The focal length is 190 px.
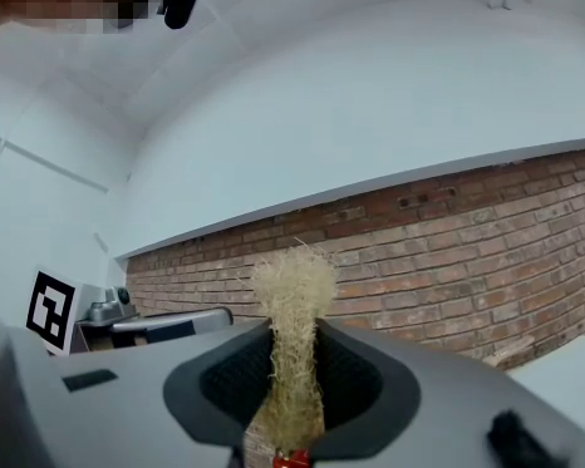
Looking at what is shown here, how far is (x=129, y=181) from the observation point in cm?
174.8

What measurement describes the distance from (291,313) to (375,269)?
0.639 meters

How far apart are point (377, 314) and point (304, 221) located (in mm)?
471

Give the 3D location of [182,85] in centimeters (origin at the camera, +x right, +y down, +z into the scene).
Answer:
(-119.4, -159.0, 155.6)

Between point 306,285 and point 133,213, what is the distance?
6.498 feet

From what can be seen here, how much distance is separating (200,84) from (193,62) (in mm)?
262

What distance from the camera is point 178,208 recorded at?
3.466ft

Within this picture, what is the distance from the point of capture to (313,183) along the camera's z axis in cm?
68.9

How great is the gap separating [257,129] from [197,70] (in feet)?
4.751

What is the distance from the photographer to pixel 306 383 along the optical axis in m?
0.088

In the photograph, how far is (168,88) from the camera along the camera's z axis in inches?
60.71

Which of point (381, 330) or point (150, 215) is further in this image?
point (150, 215)

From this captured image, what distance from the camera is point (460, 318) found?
1.581ft

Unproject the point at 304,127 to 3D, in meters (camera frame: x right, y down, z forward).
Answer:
(0.053, -0.481, 0.783)

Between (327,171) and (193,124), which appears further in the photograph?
(193,124)

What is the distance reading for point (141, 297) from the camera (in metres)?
1.308

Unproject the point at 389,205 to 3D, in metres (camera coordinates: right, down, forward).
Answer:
(0.378, -0.111, 0.683)

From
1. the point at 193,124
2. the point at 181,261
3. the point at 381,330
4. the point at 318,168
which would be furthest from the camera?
the point at 193,124

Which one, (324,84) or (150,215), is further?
(150,215)

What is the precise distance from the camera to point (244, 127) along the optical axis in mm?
981

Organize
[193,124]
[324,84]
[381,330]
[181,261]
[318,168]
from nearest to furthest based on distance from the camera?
[381,330], [318,168], [324,84], [181,261], [193,124]

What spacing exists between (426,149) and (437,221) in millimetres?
259

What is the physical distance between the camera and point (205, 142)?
113.1 cm
